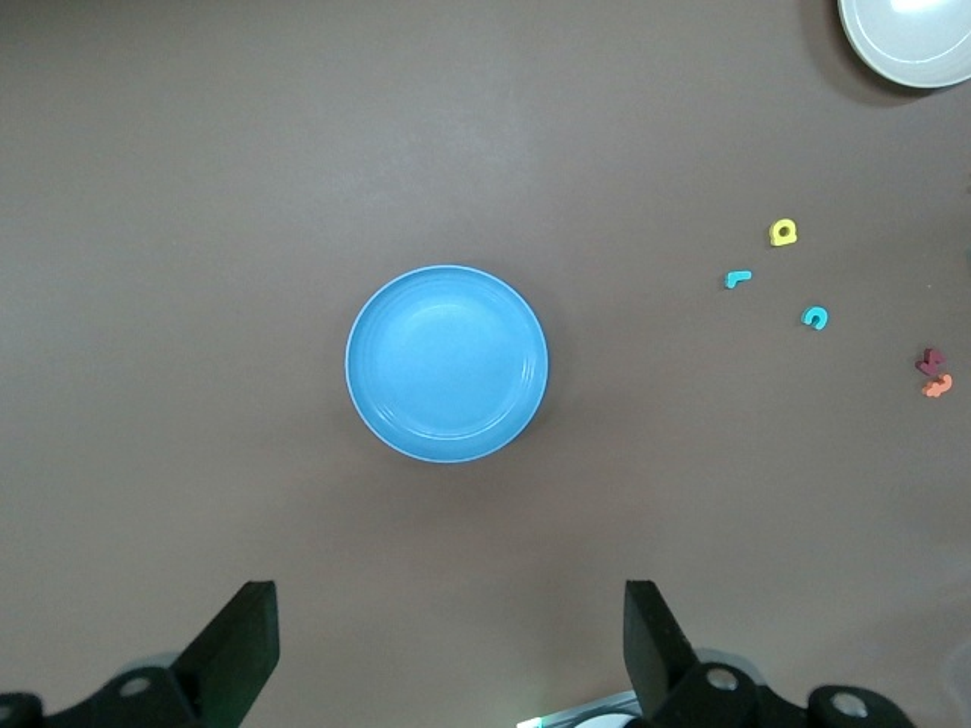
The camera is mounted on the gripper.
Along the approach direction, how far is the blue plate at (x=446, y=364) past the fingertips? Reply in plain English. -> 0.434 metres in the pointing direction.
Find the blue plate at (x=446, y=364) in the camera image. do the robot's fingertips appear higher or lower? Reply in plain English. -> In the camera image, the robot's fingertips appear lower than the blue plate at (x=446, y=364).
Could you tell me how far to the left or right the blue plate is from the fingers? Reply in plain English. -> Estimate: 0.034 metres left.
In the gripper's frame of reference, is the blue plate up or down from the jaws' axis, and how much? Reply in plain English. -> Approximately 0.030 metres up.
